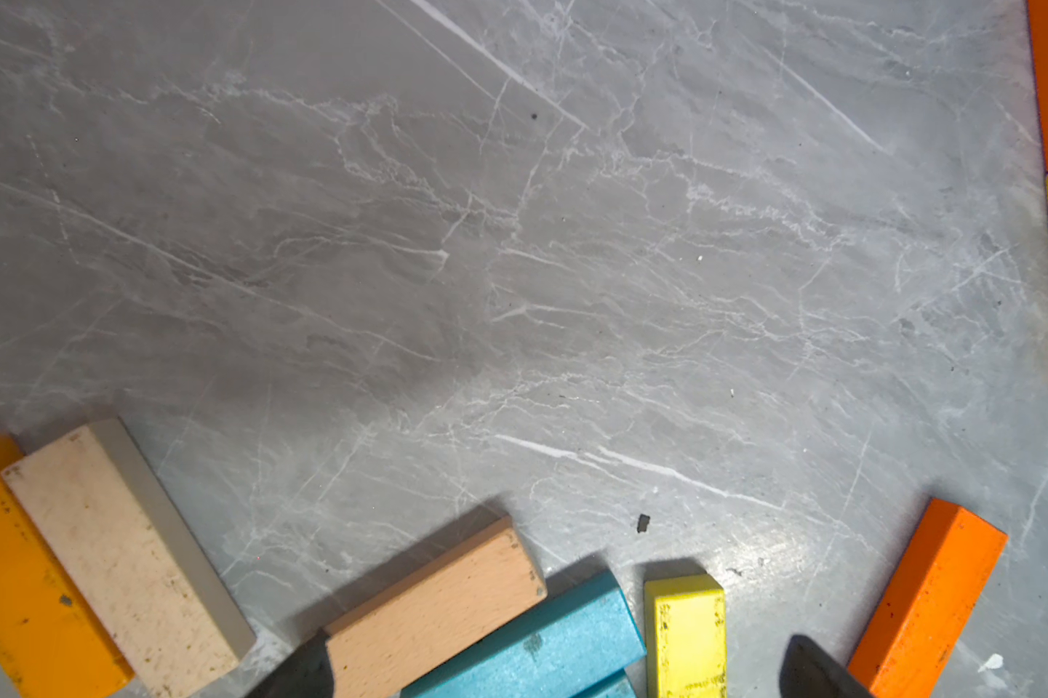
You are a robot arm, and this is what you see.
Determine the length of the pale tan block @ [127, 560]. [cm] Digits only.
8.8

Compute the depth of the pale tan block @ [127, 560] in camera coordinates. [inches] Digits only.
6.2

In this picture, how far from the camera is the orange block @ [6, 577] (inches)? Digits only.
6.0

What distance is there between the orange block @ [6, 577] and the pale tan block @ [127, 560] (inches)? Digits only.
1.4

